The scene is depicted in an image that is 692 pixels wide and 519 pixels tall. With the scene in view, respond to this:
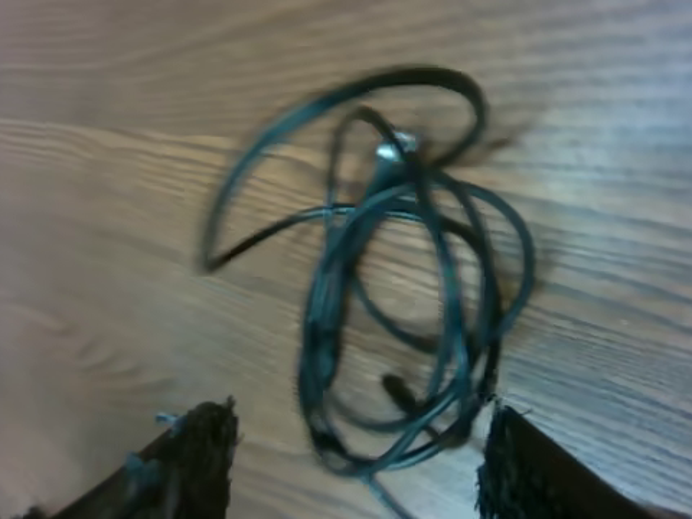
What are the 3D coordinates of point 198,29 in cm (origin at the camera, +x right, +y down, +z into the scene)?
(-8.7, -13.5, 27.6)

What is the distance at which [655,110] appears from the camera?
154mm

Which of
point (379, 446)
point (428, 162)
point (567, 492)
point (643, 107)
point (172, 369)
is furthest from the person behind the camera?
point (172, 369)

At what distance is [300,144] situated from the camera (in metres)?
0.241

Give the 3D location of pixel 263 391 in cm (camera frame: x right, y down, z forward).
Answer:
(-4.8, 7.6, 27.2)

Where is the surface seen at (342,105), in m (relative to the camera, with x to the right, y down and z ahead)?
(-0.002, -0.074, 0.225)

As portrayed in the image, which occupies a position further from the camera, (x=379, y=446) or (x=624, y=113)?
(x=379, y=446)

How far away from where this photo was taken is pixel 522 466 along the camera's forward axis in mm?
75

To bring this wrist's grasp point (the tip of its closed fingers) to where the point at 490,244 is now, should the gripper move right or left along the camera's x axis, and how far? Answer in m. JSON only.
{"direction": "right", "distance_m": 0.056}

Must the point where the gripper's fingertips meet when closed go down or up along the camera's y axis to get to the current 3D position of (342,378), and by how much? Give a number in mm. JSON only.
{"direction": "down", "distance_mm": 26}

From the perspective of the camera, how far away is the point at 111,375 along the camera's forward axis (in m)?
0.362

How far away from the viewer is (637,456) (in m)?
0.167

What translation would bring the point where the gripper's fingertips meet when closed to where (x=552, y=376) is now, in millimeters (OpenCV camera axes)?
(78, 12, 87)

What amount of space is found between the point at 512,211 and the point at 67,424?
1.355ft

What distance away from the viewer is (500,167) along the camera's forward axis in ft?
0.609

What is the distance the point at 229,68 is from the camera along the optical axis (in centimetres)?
26.4

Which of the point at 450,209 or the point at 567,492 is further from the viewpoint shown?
the point at 450,209

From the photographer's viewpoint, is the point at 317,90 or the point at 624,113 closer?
the point at 624,113

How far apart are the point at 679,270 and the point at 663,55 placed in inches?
2.87

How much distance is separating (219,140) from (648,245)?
22.2cm

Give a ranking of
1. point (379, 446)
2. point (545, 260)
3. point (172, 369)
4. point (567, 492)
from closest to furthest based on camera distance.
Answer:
point (567, 492) → point (545, 260) → point (379, 446) → point (172, 369)

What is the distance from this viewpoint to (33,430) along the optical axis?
446 millimetres

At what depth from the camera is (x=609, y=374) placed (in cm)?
17.0

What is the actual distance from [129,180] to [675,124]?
0.313 m

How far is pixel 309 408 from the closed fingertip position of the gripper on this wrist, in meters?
0.162

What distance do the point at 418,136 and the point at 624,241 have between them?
0.304 feet

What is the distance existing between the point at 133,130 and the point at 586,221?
286 millimetres
